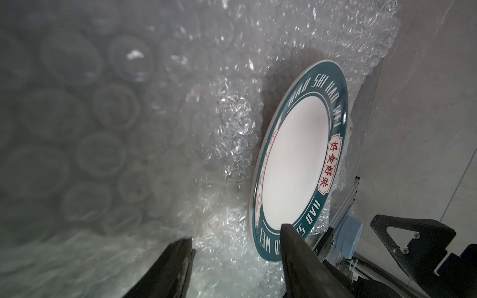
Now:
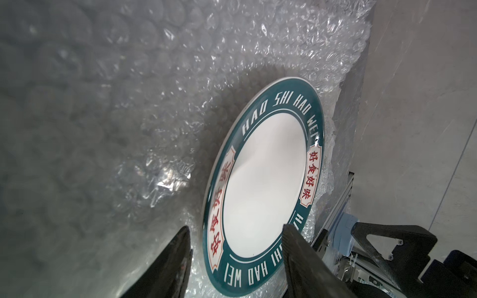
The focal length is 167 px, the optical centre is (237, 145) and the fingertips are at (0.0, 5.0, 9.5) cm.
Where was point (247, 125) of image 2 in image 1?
[293, 98]
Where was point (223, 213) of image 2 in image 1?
[264, 178]
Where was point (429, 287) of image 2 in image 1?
[446, 279]
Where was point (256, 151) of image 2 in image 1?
[291, 126]
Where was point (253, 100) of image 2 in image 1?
[303, 74]
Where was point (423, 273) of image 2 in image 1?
[439, 266]
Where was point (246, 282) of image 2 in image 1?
[273, 251]
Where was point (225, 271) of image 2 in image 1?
[260, 233]
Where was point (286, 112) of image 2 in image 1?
[318, 96]
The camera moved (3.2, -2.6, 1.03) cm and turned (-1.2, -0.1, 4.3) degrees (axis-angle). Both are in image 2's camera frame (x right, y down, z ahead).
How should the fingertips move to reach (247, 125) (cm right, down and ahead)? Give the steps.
Same point in image 1: (293, 98)
Lens distortion: small
Without the rotation = (293, 98) rotated by (1.2, 0.1, -4.3) degrees = (290, 90)
Shift in x = 290 - 247 = 43 px
Pixels from centre = 290 - 237 = 53 px
Depth = (focal length · move right - pixels from centre · move ahead) / shift = (167 · 3.2 - 53 · 1.03) / 43 = (534.4 - 54.59) / 43 = 479.81 / 43 = 11.2 cm
Right of the camera = (x - centre x) · depth / focal length = (247 - 237) · 11.2 / 167 = 0.7 cm
Down from the camera = (y - centre y) · depth / focal length = (125 - 145) · 11.2 / 167 = -1.3 cm
From the fingertips = (right, down, depth) - fingertips = (0.7, -1.3, 11.2) - (0.0, 5.0, 9.5) = (0.7, -6.3, 1.7) cm
Is that point where the fingertips would close? no
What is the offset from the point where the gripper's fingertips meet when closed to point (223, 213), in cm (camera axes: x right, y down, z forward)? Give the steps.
Same point in image 1: (264, 178)
Lens distortion: small
Without the rotation = (264, 178) rotated by (1.2, 0.1, -4.3) degrees = (266, 172)
Shift in x = 266 - 223 = 43 px
Pixels from centre = 266 - 237 = 29 px
Depth = (focal length · move right - pixels from centre · move ahead) / shift = (167 · 3.2 - 29 · 1.03) / 43 = (534.4 - 29.87) / 43 = 504.53 / 43 = 11.7 cm
Right of the camera ≈ -1.0 cm
Down from the camera ≈ 4.5 cm
From the fingertips = (right, down, depth) - fingertips = (-1.0, 4.5, 11.7) - (0.0, 5.0, 9.5) = (-1.0, -0.5, 2.2) cm
Is that point where the fingertips would close? no
